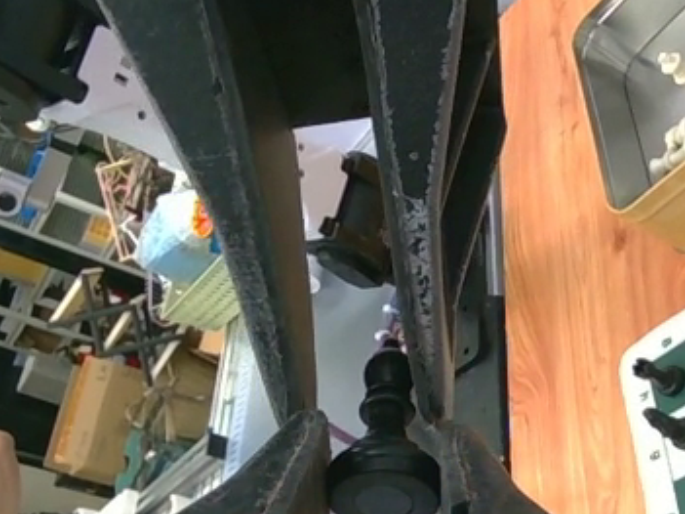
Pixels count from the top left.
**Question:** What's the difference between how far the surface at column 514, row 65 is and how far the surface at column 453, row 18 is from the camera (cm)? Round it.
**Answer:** That's about 63 centimeters.

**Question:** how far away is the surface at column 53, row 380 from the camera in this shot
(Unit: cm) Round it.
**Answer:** Looks like 459 centimeters.

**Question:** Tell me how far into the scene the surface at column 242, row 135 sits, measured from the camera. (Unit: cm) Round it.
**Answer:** I'd say 14 centimeters.

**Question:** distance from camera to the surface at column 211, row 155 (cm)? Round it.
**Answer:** Depth: 14 centimeters.

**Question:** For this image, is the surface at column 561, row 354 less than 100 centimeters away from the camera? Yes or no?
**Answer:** yes

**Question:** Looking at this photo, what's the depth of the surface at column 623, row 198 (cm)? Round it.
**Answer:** Estimated at 49 centimeters.

